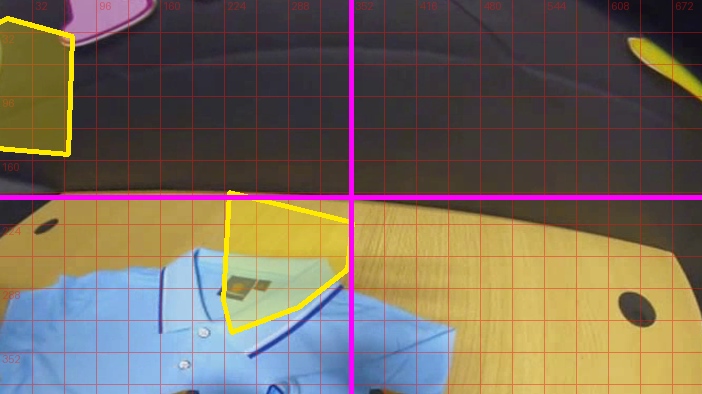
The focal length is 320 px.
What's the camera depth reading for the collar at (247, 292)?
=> 27.1 cm
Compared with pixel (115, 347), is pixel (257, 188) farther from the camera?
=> yes
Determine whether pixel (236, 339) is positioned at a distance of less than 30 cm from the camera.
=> yes
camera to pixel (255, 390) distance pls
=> 18.4 cm
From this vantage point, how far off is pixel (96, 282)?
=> 26.9 cm
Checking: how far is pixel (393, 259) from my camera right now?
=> 32.4 cm
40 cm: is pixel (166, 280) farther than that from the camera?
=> no
